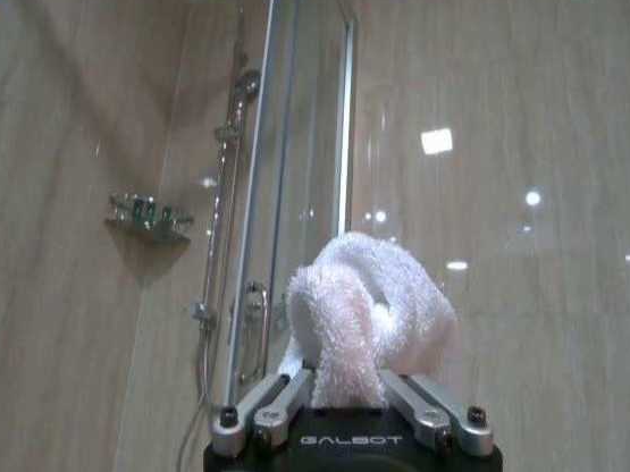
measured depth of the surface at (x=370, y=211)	1.211m
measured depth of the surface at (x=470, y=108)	1.163m
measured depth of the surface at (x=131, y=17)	1.548m
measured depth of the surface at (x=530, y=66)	1.121m
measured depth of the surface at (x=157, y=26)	1.665m
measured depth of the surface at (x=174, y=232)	1.477m
